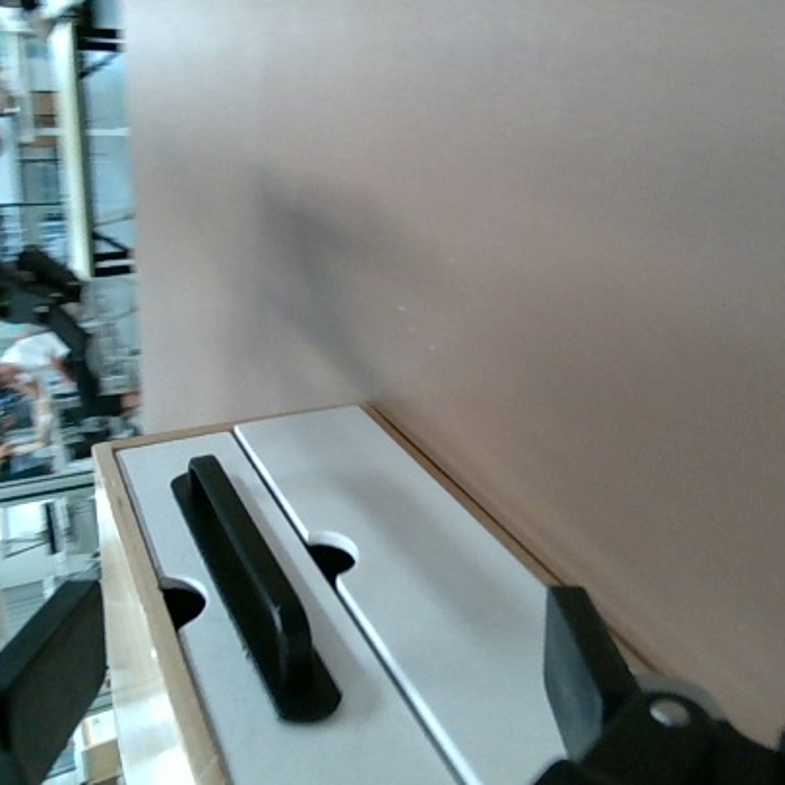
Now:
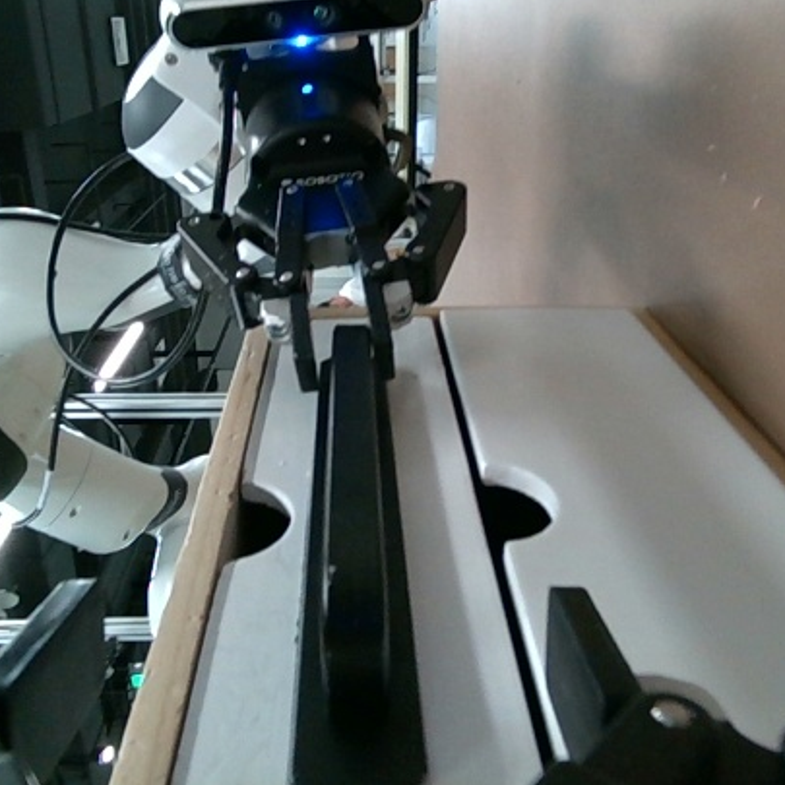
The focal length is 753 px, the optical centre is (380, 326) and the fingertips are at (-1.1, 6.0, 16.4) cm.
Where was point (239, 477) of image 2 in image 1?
[156, 574]
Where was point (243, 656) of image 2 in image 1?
[219, 673]
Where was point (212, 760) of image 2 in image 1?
[232, 723]
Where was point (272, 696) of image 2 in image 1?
[247, 687]
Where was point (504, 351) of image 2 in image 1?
[288, 449]
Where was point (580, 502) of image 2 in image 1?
[372, 547]
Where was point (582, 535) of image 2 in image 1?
[381, 568]
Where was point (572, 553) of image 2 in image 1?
[380, 580]
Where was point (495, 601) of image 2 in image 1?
[343, 611]
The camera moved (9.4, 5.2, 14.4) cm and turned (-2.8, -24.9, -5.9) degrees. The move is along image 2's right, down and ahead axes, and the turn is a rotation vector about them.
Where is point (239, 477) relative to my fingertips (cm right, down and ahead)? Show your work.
Same point in image 1: (156, 574)
Lens distortion: small
Corrected for the turn = (156, 574) rotated by (2.8, 24.9, 5.9) degrees = (469, 519)
Parallax in x = 469 − 239 = 230 px
Pixels from centre = 469 − 380 = 89 px
Depth = (focal length × move right − pixels from centre × move ahead) / parallax = (753 × 9.4 − 89 × 14.4) / 230 = (7078.2 − 1281.6) / 230 = 5796.6 / 230 = 25.2 cm
Right of the camera = (x − centre x) × depth / focal length = (239 − 380) × 25.2 / 753 = -4.7 cm
Down from the camera = (y − centre y) × depth / focal length = (477 − 326) × 25.2 / 753 = 5.1 cm
Offset = (right, down, depth) − fingertips = (-4.7, 5.1, 25.2) − (-1.1, 6.0, 16.4) = (-3.6, -0.9, 8.8) cm
If I closed now, would that point be between the fingertips? no
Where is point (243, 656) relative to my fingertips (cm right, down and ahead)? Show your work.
Same point in image 1: (219, 673)
Lens distortion: small
Corrected for the turn = (219, 673) rotated by (2.8, 24.9, 5.9) degrees = (518, 626)
Parallax in x = 518 − 243 = 275 px
Pixels from centre = 518 − 380 = 138 px
Depth = (focal length × move right − pixels from centre × move ahead) / parallax = (753 × 9.4 − 138 × 14.4) / 275 = (7078.2 − 1987.2) / 275 = 5091 / 275 = 18.5 cm
Right of the camera = (x − centre x) × depth / focal length = (243 − 380) × 18.5 / 753 = -3.4 cm
Down from the camera = (y − centre y) × depth / focal length = (656 − 326) × 18.5 / 753 = 8.1 cm
Offset = (right, down, depth) − fingertips = (-3.4, 8.1, 18.5) − (-1.1, 6.0, 16.4) = (-2.3, 2.1, 2.1) cm
If I closed now, would that point be between the fingertips? no
